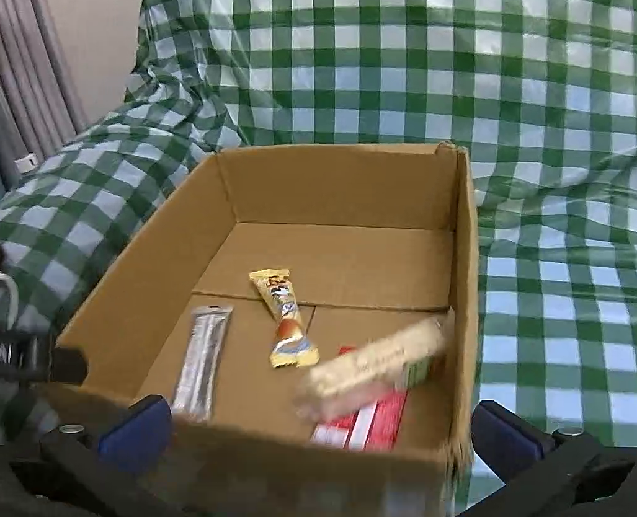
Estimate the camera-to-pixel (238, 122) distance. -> ~63.3 cm
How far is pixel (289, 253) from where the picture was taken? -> ~50.9 cm
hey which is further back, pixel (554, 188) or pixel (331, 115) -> Pixel (331, 115)
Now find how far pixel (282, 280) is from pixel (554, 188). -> ~33.2 cm
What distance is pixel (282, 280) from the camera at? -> ~44.2 cm
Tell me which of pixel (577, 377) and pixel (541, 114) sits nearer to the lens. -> Pixel (577, 377)
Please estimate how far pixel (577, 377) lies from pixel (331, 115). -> ~44.0 cm
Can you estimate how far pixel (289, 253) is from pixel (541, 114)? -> ~35.4 cm
